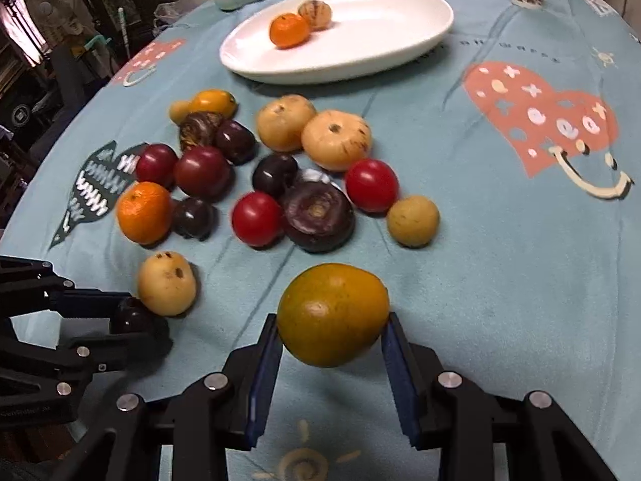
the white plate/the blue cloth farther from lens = the white plate
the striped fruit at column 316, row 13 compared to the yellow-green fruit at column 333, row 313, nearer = the yellow-green fruit
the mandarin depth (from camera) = 10.9 in
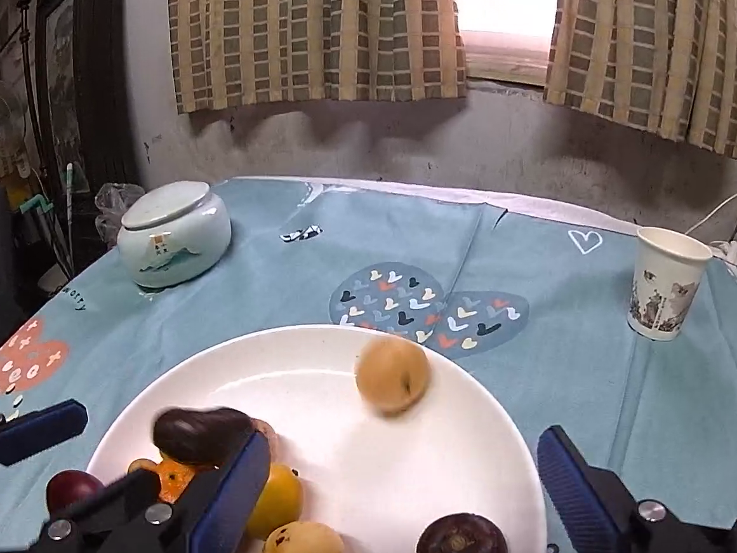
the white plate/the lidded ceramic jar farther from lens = the lidded ceramic jar
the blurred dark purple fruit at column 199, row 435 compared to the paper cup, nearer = the blurred dark purple fruit
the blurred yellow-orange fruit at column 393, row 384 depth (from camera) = 8.7 in
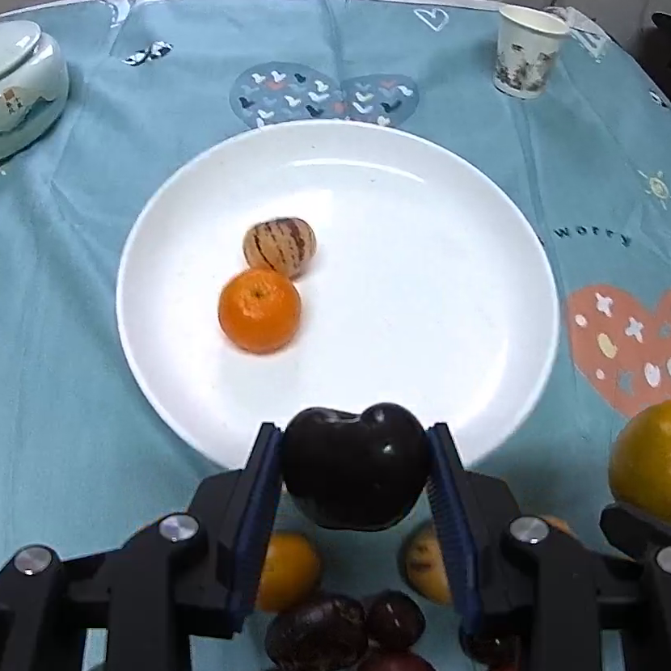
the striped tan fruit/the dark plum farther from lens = the striped tan fruit
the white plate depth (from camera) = 12.9 in
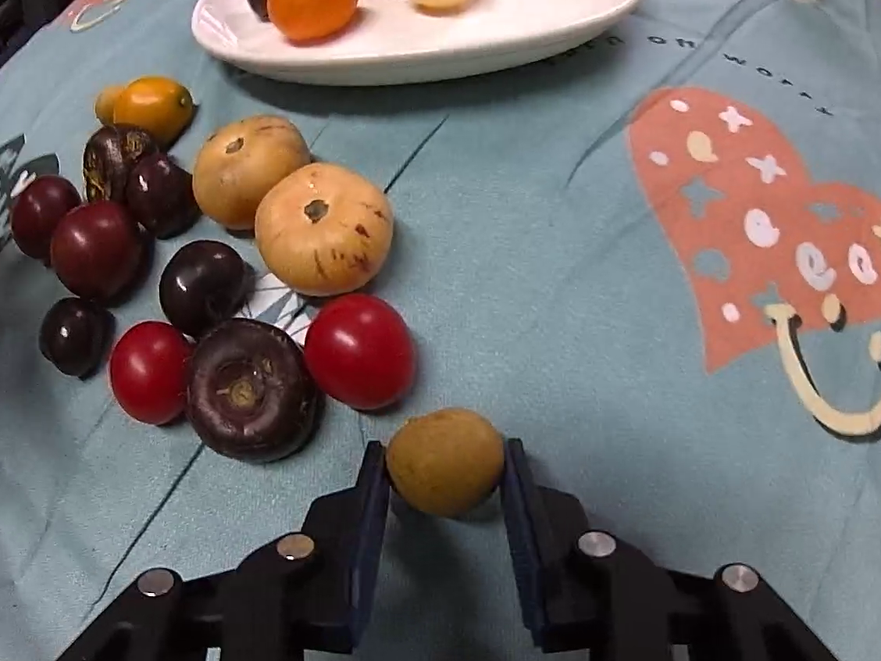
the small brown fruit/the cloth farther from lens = the cloth
